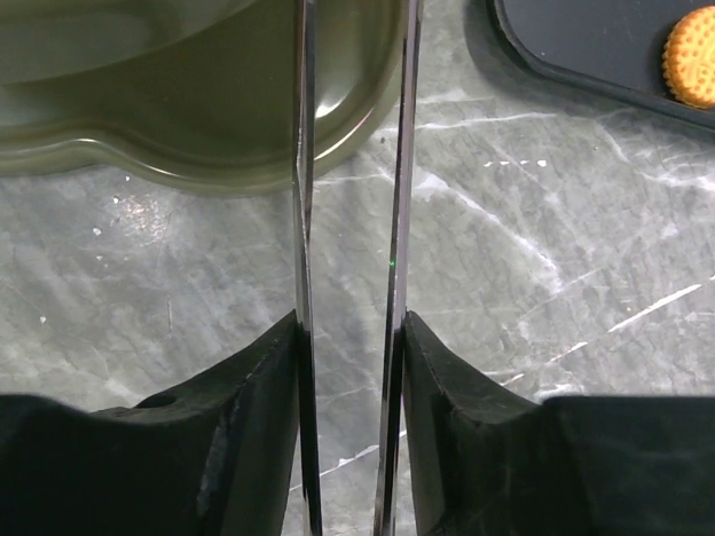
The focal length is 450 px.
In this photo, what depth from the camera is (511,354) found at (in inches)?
9.30

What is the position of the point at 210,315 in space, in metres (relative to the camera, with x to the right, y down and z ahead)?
(-0.067, 0.022, 0.207)

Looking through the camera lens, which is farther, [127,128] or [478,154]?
[478,154]

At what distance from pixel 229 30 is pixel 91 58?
0.182 ft

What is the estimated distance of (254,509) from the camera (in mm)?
86

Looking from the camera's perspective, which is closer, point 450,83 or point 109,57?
point 109,57

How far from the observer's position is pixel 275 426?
0.335 ft

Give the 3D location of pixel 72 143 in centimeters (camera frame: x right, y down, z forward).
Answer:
(-11.4, -5.0, 18.2)

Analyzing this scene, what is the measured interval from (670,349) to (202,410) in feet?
0.906

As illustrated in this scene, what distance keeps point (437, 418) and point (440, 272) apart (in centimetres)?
15.9

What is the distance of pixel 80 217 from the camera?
0.631 feet

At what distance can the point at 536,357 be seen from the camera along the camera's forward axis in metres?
0.239

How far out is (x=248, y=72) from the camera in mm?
192

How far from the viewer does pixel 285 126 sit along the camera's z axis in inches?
7.73

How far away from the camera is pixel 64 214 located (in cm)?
19.1

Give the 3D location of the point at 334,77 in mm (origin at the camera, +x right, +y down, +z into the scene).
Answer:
(-10, -84, 197)

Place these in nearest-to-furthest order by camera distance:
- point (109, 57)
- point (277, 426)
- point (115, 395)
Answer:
point (277, 426) → point (109, 57) → point (115, 395)

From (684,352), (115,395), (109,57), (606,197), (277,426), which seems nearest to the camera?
(277,426)

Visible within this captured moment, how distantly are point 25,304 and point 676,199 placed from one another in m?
0.324

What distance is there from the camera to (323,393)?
0.222m

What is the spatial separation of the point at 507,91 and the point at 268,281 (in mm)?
146

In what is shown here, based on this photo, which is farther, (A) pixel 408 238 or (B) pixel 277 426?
(A) pixel 408 238

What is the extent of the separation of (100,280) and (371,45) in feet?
0.514
